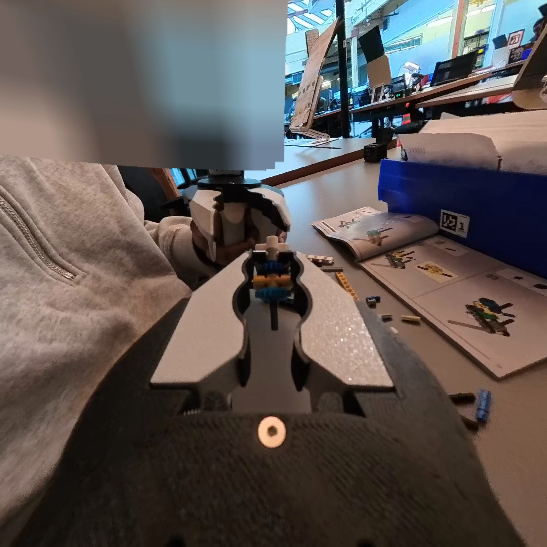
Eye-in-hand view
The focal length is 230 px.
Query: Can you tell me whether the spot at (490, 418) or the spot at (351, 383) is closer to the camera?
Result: the spot at (351, 383)
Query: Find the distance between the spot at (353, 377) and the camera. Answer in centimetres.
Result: 6.5 cm
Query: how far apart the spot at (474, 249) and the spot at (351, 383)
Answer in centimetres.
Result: 33.3 cm
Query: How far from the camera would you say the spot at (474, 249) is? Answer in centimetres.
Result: 29.2 cm
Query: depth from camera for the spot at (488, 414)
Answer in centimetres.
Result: 15.2 cm
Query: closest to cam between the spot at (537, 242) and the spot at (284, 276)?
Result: the spot at (284, 276)
